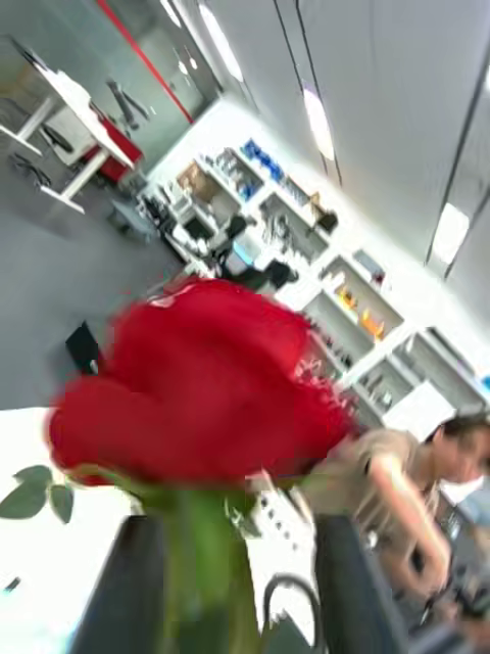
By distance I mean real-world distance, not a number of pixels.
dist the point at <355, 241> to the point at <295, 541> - 5.38 m
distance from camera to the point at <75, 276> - 3.26 m
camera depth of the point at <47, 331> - 2.38 m
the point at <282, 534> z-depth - 0.82 m
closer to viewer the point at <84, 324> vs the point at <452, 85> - the point at <84, 324>
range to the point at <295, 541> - 0.81 m
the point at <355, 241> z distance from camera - 5.70 m
